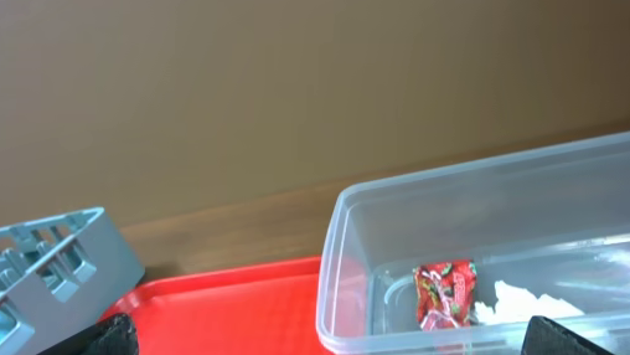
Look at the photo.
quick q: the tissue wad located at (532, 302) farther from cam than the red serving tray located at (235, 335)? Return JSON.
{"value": false}
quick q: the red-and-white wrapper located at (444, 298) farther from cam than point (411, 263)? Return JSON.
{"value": false}
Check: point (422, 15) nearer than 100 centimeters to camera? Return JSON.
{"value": true}
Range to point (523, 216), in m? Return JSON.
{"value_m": 0.343}
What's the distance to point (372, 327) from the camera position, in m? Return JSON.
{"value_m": 0.336}
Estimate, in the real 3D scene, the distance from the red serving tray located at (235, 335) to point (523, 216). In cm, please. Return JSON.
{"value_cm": 28.5}
